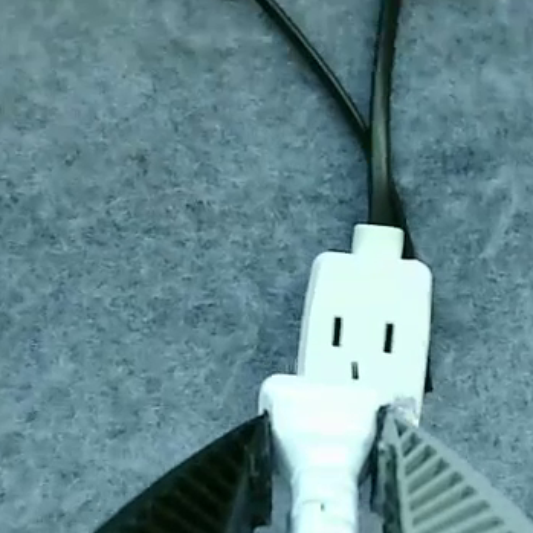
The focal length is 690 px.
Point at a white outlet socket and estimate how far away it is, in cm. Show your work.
Pixel: (364, 321)
Edge pixels: (303, 311), (429, 325)
Apparent size = √((429 - 303)² + (325 - 311)²) = 127 px
Physical size ≈ 2.7 cm
Depth = focal length × physical size / apparent size = 690 × 2.7 / 127 = 14.7 cm
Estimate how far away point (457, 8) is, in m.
0.170
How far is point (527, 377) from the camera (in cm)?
18.0
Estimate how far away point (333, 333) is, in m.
0.145
